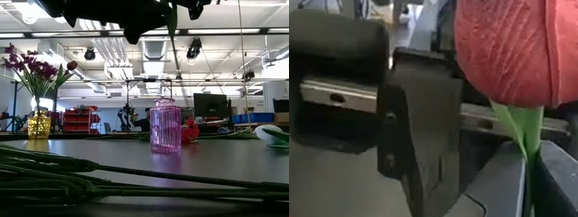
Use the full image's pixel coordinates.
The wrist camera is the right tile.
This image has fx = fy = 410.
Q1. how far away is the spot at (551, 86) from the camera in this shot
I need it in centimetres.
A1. 9.5 centimetres

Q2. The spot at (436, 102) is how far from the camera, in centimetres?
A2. 13.9 centimetres

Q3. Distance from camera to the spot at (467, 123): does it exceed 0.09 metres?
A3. yes

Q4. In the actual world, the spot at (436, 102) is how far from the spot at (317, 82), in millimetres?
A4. 47 millimetres

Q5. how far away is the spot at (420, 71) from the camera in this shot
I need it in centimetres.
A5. 14.3 centimetres

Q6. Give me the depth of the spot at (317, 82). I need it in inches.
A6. 6.2 inches

